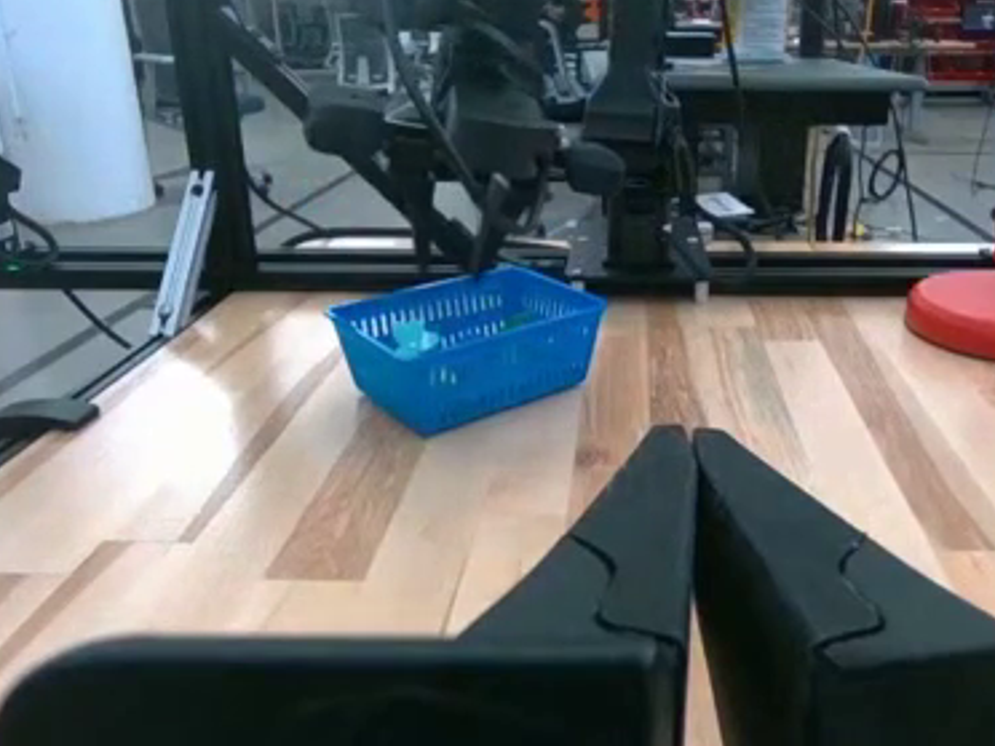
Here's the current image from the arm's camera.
**Question:** What's the minimum gripper opening that fits around the basket located at (490, 375)?
(a) 227 mm (b) 157 mm
**Answer:** (b) 157 mm

**Question:** What is the distance between the camera and the basket located at (490, 375)?
(a) 522 mm (b) 1018 mm
**Answer:** (a) 522 mm

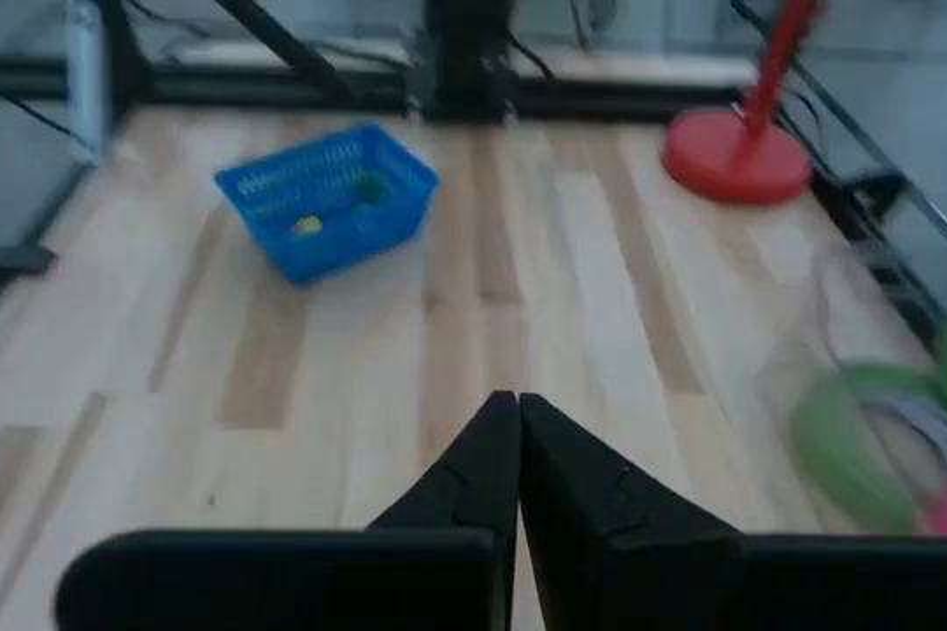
**Question:** What is the distance between the camera and the basket located at (328, 198)?
(a) 319 mm (b) 526 mm
**Answer:** (b) 526 mm

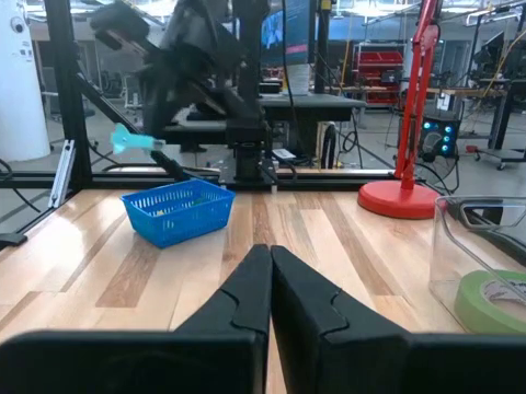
**Question:** What is the distance between the camera and the basket located at (178, 211)?
(a) 500 mm (b) 235 mm
**Answer:** (a) 500 mm

